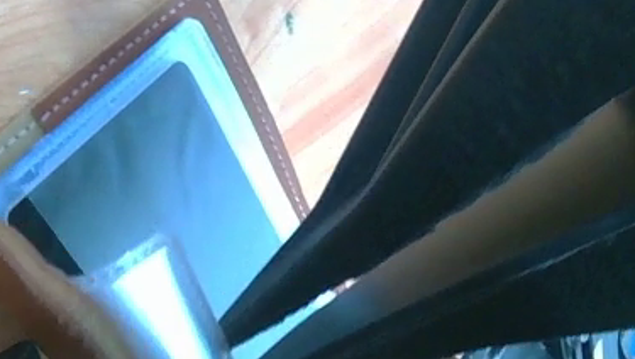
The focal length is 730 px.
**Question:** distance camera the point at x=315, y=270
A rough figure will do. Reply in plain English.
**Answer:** Relative to the camera, the point at x=315, y=270 sits at a depth of 98 millimeters.

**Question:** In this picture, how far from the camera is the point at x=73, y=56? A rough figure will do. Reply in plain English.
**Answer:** Measured from the camera, the point at x=73, y=56 is 154 millimeters away.

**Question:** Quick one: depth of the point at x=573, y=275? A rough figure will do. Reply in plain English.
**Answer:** The camera is separated from the point at x=573, y=275 by 84 millimeters.

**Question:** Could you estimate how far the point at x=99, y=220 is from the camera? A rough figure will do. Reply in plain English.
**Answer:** The point at x=99, y=220 has a depth from the camera of 157 millimeters.

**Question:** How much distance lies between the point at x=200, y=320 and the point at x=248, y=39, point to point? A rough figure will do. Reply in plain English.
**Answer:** From the point at x=200, y=320 to the point at x=248, y=39 it is 114 millimeters.

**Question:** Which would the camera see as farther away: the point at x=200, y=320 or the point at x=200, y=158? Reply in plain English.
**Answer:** Of the point at x=200, y=320 and the point at x=200, y=158, the one farther from the camera is the point at x=200, y=158.

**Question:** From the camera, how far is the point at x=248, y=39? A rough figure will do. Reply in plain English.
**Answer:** Judging by eye, the point at x=248, y=39 is 199 millimeters from the camera.

